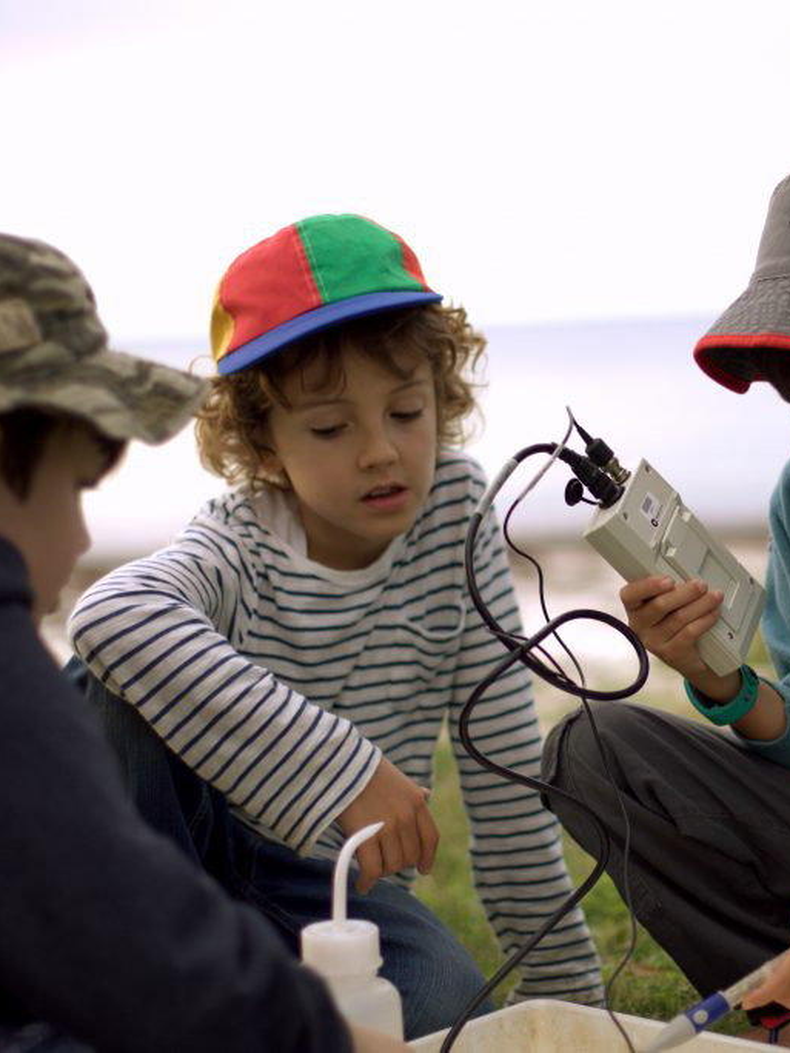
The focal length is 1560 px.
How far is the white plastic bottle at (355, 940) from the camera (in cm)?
129.2
